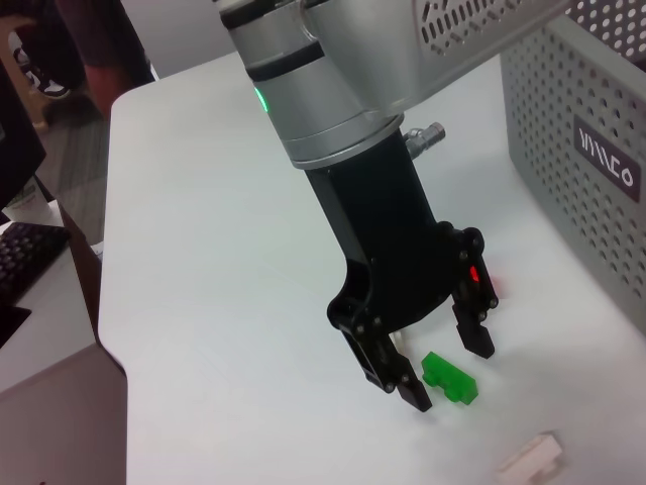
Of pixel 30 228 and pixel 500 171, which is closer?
pixel 500 171

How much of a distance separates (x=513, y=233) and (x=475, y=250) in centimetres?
14.5

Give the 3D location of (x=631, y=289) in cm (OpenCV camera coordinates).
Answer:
(16.1, 2.3, 32.8)

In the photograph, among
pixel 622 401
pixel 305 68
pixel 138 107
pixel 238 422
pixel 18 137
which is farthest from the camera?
pixel 18 137

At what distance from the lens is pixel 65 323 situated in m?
0.79

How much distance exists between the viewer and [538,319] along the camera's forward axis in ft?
1.21

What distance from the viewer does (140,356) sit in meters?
0.44

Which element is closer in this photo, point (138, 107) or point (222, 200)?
point (222, 200)

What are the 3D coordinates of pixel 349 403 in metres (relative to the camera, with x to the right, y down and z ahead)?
(0.012, 0.094, 0.364)

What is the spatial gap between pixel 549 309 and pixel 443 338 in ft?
0.21

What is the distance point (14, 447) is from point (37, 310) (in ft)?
0.57

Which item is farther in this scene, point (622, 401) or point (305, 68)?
point (622, 401)

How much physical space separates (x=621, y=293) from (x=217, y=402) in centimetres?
24.9

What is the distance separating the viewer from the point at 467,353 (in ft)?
1.20

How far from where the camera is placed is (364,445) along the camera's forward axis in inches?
13.53

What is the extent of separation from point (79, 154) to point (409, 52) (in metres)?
2.52

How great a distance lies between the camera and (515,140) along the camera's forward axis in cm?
43.0

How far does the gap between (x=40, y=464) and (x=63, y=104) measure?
2.18 metres

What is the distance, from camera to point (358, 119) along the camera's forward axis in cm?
22.4

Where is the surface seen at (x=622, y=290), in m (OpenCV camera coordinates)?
(0.161, 0.024, 0.339)

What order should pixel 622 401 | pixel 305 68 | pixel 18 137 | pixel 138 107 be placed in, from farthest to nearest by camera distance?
pixel 18 137 > pixel 138 107 > pixel 622 401 > pixel 305 68

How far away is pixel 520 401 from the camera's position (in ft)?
1.11

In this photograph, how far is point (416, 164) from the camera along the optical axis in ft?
1.65
